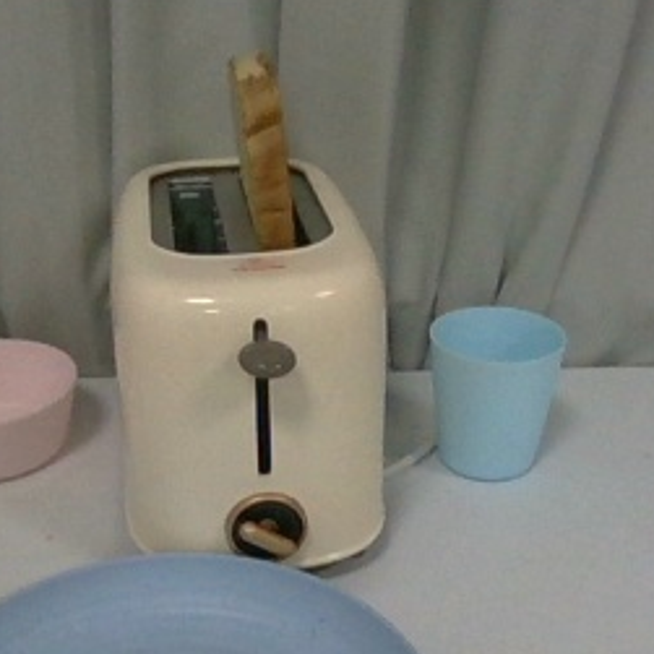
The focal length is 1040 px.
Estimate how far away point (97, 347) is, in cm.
70.4
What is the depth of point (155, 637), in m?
0.48
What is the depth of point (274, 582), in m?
0.49
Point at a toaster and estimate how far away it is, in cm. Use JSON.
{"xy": [251, 353], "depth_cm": 44.6}
